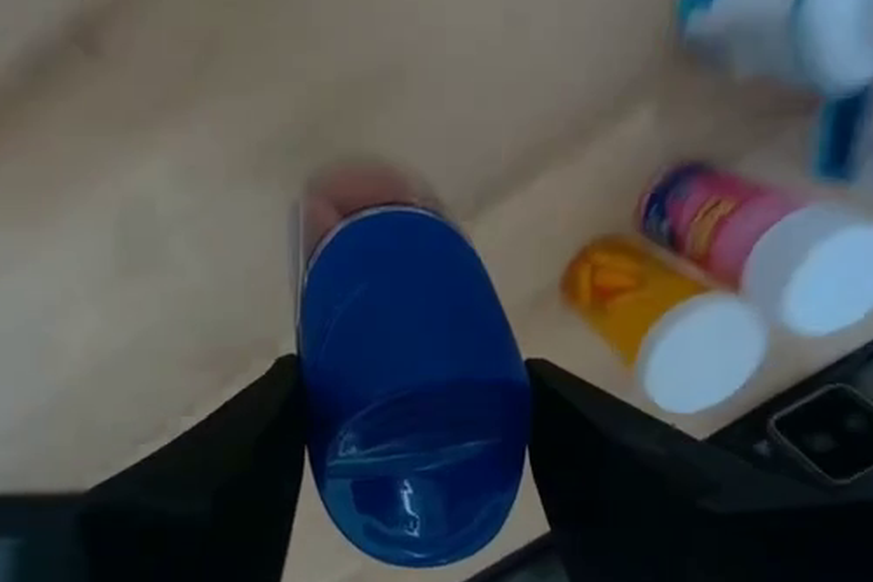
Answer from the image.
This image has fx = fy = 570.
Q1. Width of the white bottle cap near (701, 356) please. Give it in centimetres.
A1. 4.3 centimetres

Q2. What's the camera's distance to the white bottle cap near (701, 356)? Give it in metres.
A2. 0.189 metres

